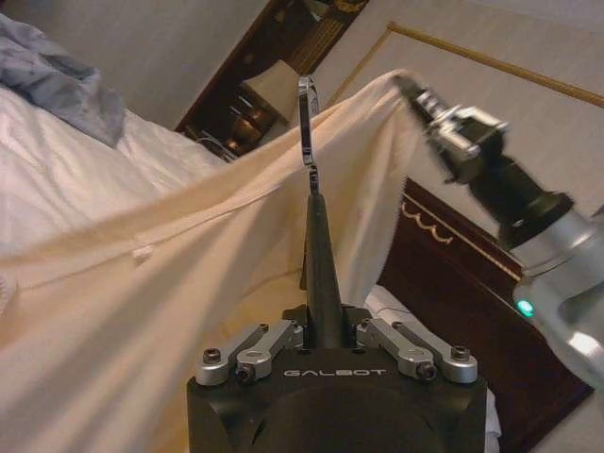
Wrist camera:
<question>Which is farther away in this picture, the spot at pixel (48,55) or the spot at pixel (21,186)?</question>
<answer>The spot at pixel (48,55)</answer>
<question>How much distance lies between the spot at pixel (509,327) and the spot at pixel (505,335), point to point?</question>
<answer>0.04 metres</answer>
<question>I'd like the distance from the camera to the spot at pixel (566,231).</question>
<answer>0.30 metres</answer>
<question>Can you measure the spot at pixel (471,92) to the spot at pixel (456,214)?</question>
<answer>0.76 metres</answer>
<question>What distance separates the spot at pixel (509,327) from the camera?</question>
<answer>1.60 metres</answer>
